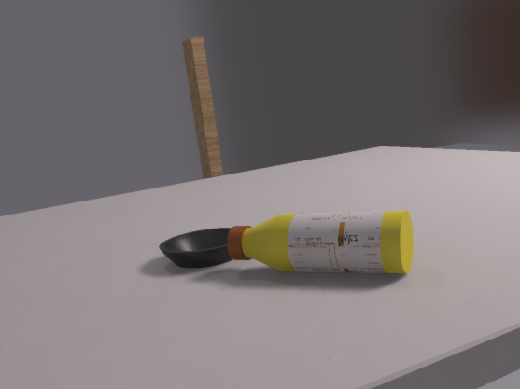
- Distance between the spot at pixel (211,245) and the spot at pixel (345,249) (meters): 0.192 m
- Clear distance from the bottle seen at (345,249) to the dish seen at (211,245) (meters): 0.011 m
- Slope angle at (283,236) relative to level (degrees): 62 deg
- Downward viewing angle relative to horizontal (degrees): 10 deg
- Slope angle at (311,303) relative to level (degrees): 0 deg
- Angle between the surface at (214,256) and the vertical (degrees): 34 deg
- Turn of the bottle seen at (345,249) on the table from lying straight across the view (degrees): 26 deg
